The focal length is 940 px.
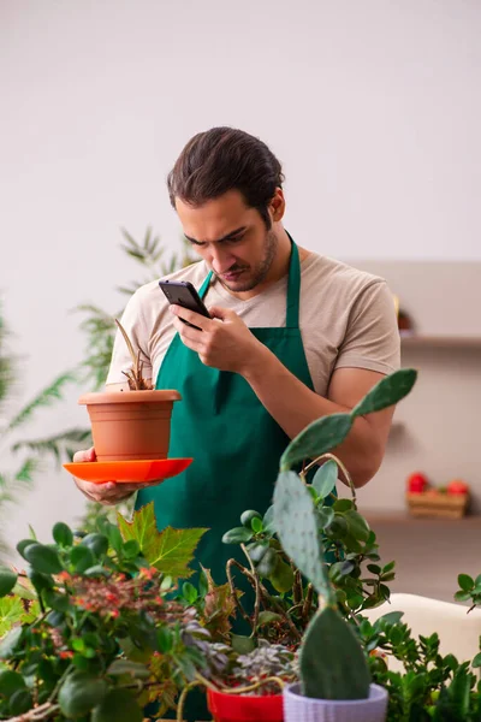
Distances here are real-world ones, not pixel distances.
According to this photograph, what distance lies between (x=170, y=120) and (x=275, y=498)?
158 inches

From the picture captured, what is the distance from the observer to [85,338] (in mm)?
4559

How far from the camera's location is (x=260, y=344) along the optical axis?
161cm

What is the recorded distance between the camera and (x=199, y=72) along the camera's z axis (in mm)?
4531

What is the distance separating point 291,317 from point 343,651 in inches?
46.2

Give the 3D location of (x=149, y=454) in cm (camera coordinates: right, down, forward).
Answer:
(-15, 15, 155)

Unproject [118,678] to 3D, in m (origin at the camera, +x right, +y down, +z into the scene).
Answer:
(-0.11, 0.28, 0.82)

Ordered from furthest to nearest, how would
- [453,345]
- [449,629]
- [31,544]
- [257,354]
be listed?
[453,345] > [449,629] > [257,354] > [31,544]

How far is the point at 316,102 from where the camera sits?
443 centimetres

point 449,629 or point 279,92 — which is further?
point 279,92

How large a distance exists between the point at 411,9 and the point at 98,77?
154 cm

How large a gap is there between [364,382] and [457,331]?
2.57 meters

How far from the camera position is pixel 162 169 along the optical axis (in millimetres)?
4570

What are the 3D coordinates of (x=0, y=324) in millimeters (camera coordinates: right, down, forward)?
(-1145, -175, 4469)

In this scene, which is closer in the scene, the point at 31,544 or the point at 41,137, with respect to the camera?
the point at 31,544

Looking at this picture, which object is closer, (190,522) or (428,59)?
(190,522)

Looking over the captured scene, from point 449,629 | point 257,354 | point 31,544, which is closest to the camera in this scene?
point 31,544

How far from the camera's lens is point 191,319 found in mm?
1604

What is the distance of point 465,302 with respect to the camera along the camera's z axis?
4195 mm

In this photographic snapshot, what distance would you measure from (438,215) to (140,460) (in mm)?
3095

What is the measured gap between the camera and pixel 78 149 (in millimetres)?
4617

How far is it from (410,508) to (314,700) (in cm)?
349

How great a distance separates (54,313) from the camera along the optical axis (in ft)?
15.1
